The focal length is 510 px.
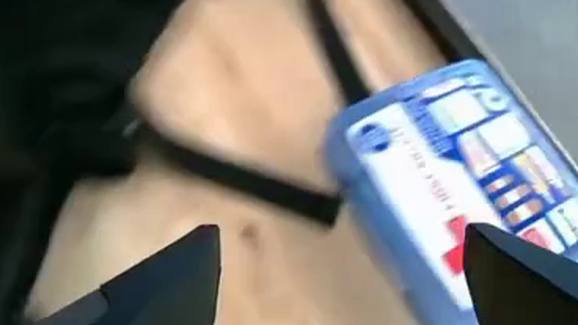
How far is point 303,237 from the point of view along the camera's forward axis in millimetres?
331

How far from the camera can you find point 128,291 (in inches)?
2.90

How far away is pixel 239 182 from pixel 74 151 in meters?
0.11

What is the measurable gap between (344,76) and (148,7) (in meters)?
0.16

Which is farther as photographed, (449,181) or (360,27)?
(360,27)

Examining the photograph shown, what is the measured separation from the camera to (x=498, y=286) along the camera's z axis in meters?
0.09

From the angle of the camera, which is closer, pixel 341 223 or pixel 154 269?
pixel 154 269

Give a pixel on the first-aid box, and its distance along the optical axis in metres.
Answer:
(473, 193), 0.296 metres

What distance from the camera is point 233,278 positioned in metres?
0.31

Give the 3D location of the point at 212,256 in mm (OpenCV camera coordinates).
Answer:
(-14, 18, 96)

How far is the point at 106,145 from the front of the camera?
33.9 cm

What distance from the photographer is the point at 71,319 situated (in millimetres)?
65

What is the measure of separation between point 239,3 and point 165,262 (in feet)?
1.15

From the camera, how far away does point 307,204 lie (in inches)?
13.41

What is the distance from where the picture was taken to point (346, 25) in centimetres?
40.6

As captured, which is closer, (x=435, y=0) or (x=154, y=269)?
(x=154, y=269)

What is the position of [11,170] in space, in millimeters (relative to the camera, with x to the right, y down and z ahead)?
(-169, 5, 312)
